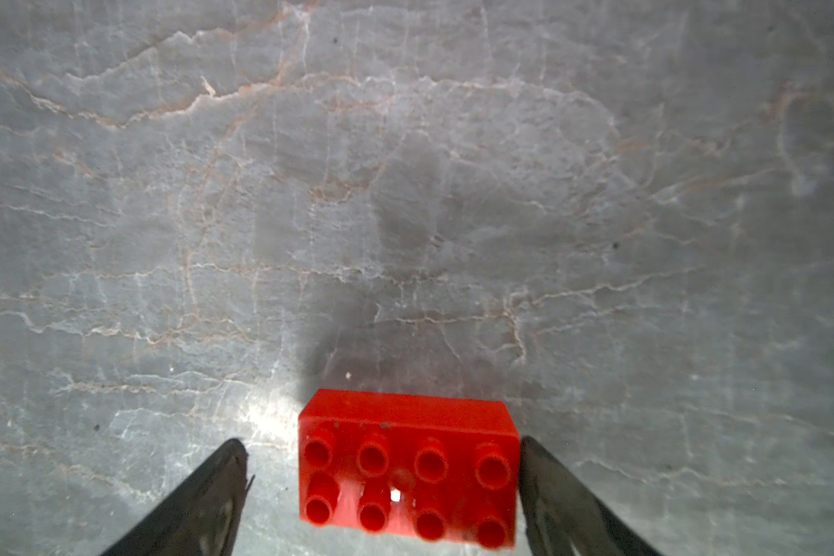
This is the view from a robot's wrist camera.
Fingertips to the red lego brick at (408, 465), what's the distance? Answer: 0.4in
